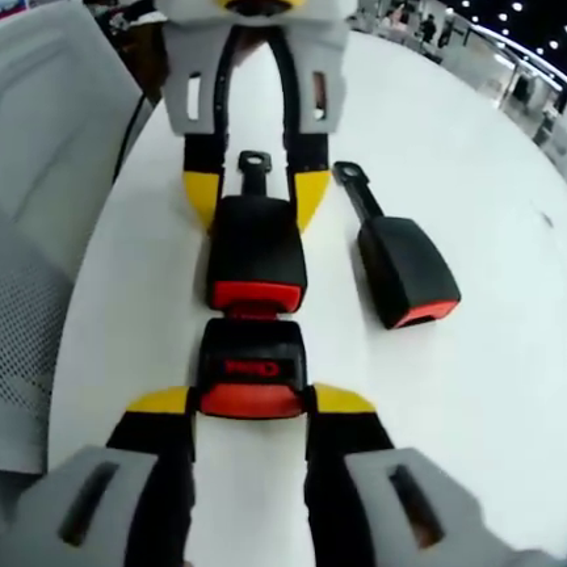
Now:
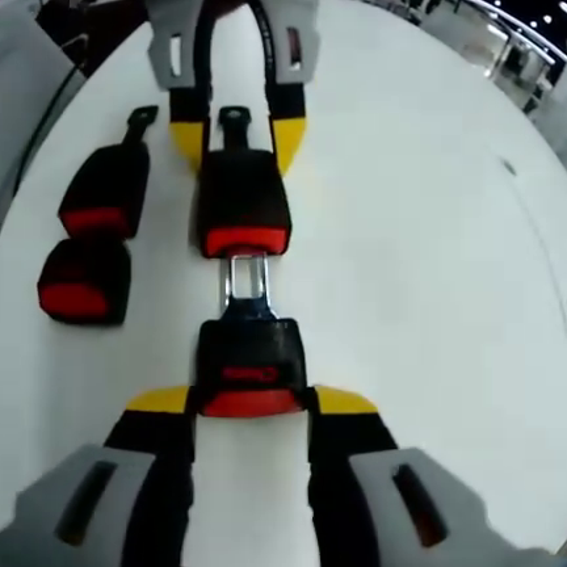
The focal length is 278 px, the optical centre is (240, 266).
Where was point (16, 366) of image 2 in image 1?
hidden
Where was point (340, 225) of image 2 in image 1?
hidden
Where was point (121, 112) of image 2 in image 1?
hidden
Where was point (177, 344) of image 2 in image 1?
hidden
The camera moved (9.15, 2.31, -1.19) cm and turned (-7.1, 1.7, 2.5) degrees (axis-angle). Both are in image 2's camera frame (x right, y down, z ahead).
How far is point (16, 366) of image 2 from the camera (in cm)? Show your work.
Same point in image 1: hidden, so can't triangulate
Depth ≈ 12.7 cm
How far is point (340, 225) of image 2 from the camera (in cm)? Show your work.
Same point in image 1: hidden, so can't triangulate
Depth ≈ 17.9 cm
